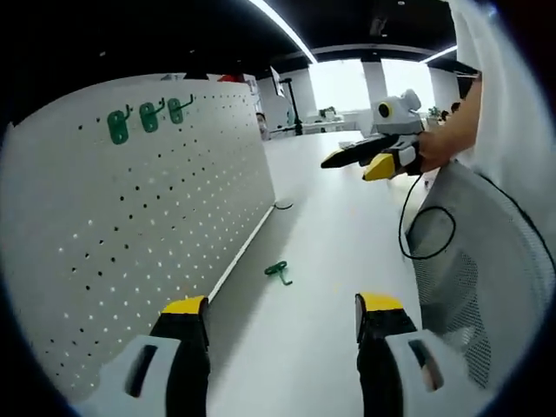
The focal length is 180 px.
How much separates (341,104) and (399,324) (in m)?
5.556

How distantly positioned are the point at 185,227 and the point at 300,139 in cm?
162.6

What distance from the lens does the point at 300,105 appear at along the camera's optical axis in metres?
4.592

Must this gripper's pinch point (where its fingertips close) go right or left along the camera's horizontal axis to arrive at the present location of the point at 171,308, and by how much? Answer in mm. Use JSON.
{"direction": "left", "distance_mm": 57}

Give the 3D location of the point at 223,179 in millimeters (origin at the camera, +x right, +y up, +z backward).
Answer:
(-111, 64, -344)

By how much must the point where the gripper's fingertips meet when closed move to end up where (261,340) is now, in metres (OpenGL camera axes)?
(-0.025, -0.134, -0.091)

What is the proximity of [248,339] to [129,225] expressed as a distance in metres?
0.225

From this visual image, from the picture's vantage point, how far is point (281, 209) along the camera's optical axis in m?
0.537

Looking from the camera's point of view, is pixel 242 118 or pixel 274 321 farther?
pixel 242 118

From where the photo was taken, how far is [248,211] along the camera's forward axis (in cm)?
43.3

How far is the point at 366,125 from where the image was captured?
4.375m

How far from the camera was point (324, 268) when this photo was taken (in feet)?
1.032

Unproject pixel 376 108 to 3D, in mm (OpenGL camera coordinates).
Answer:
(159, 172, -238)

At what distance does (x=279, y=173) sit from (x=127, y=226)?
2.414 feet

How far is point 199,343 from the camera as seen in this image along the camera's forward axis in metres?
0.063

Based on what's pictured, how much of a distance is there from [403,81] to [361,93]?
5.108ft

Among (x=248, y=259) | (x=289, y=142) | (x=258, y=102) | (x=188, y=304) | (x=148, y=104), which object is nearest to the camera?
(x=188, y=304)

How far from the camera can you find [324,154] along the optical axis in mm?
1012

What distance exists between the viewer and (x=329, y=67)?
3901 mm

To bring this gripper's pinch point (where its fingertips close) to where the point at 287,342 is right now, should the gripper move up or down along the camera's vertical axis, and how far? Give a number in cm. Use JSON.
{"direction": "down", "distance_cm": 13.0}

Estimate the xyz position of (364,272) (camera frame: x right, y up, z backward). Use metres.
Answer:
(0.146, -0.104, -0.284)

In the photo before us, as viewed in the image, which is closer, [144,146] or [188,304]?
[188,304]

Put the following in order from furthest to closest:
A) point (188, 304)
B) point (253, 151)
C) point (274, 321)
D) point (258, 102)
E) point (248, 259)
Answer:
point (258, 102) → point (253, 151) → point (248, 259) → point (274, 321) → point (188, 304)

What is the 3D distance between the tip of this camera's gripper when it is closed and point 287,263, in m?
0.229

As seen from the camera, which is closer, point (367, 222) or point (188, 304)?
point (188, 304)

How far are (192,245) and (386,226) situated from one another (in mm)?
397

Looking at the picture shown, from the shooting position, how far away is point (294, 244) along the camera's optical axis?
0.394 meters
